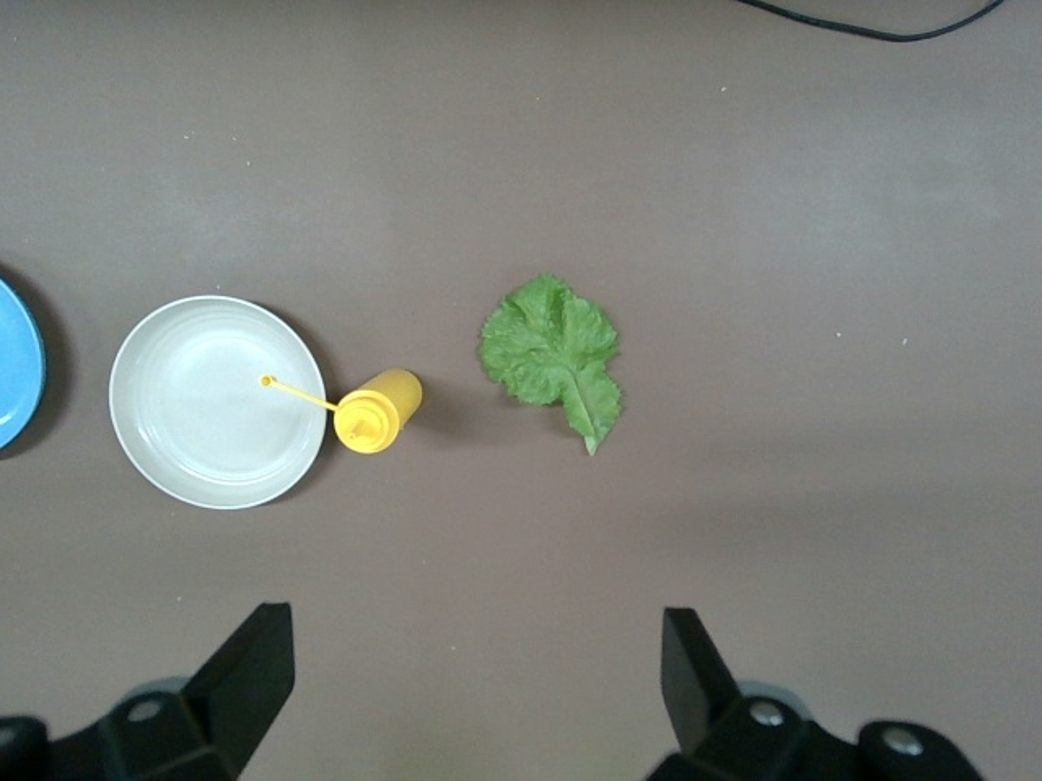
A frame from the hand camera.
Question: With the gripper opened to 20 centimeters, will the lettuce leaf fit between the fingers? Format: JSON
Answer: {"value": true}

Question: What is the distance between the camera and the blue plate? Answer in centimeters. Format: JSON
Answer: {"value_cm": 56.9}

